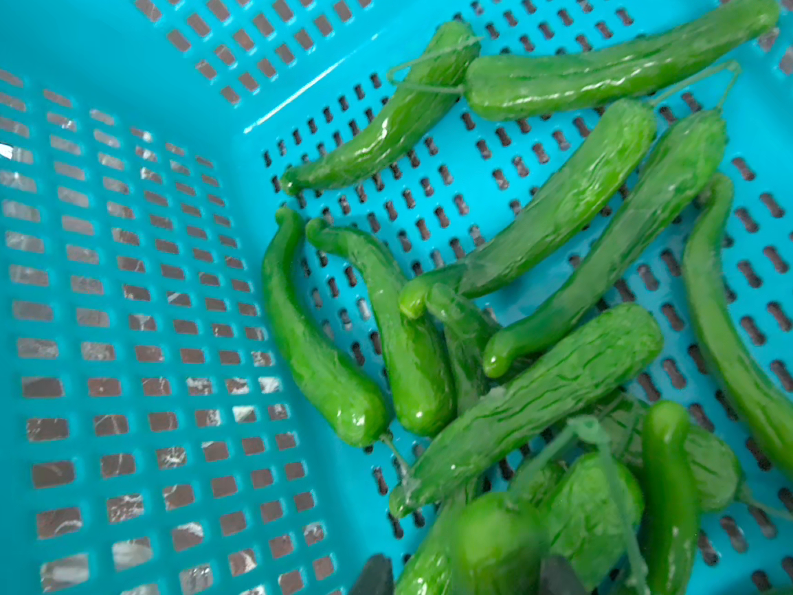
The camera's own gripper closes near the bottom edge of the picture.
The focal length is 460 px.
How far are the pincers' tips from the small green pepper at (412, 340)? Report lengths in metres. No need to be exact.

Straight-line range from the fingertips to the small green pepper at (412, 340): 0.09 m.

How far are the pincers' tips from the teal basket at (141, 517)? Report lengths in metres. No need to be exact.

Straight-line range from the fingertips to the teal basket at (141, 517): 0.10 m.

